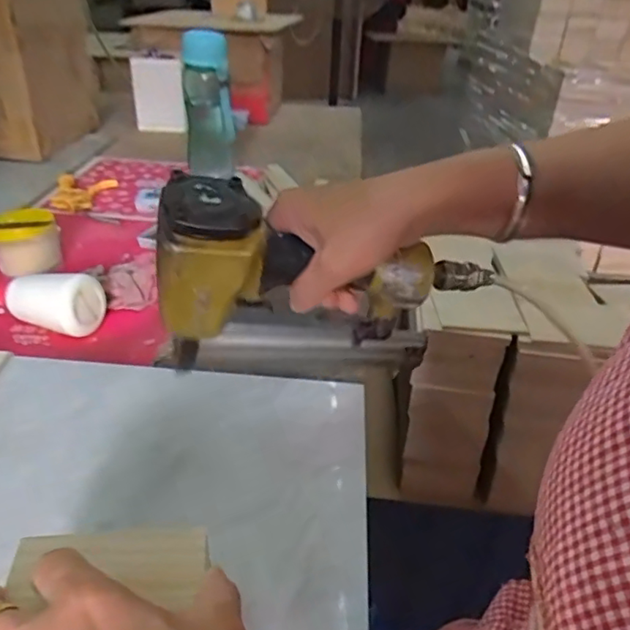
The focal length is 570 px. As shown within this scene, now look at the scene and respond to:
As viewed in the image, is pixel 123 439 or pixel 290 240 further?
pixel 123 439

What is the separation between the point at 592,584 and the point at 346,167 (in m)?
1.074

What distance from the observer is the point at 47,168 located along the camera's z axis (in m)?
1.022

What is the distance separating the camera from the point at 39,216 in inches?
28.73

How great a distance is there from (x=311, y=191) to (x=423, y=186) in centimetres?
7.5

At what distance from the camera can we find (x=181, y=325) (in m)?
0.383

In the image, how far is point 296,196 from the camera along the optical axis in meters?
0.396

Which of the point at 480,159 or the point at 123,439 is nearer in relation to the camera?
the point at 480,159

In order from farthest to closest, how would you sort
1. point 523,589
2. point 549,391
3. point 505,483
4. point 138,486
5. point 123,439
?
point 505,483
point 549,391
point 123,439
point 138,486
point 523,589

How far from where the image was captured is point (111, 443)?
45.3cm

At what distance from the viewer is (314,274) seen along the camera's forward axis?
37.1 centimetres

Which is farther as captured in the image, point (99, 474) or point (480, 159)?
point (99, 474)

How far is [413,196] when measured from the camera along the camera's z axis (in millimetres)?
368

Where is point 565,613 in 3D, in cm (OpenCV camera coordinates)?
(7.4, 8.7, 16.2)

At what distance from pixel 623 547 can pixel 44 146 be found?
112.2cm

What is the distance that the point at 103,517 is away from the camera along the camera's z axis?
1.272 feet

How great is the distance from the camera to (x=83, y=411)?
484 millimetres

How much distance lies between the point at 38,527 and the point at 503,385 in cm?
52.1

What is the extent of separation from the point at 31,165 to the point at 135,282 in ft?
1.673

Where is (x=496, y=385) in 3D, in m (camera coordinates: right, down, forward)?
(0.219, 0.087, 0.690)

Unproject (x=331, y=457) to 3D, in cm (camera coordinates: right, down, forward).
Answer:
(1.3, 11.5, 45.4)

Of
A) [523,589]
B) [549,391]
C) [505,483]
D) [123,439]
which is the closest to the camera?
[523,589]

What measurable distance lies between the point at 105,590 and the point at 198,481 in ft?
0.652
